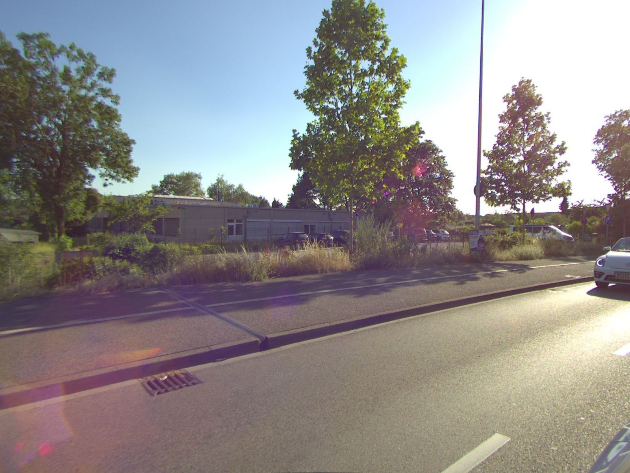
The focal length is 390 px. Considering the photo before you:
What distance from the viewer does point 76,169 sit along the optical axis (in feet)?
107

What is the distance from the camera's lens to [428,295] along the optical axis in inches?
317

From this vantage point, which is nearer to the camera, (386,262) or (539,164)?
(386,262)

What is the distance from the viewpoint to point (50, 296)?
6.90m

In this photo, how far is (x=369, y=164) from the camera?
13463mm

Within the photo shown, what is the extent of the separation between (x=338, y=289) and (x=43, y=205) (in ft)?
90.9

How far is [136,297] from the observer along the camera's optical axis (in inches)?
274

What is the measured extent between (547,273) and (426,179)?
43.4m

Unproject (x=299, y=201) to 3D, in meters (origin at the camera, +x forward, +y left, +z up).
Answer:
(77.87, 3.15, 6.67)

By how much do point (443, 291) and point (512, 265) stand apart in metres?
6.96

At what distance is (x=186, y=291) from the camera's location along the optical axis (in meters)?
7.74

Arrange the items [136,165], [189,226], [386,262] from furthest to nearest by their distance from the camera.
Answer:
[189,226] > [136,165] > [386,262]

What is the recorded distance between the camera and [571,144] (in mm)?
19827

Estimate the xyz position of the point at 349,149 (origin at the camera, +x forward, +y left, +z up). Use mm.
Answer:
(10837, -963, 2338)

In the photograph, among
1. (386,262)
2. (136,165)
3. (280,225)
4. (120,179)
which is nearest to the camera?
(386,262)

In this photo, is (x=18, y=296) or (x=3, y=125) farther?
(x=3, y=125)

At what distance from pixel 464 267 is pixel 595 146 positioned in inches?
1792

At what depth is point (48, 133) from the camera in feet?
89.9

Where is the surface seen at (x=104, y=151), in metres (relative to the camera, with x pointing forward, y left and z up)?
(29.40, 15.69, 6.11)

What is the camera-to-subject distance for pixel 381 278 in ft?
33.2

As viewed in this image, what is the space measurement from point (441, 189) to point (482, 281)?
151 feet

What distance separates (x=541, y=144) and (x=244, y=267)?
1658cm

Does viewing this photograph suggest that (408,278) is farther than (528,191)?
No
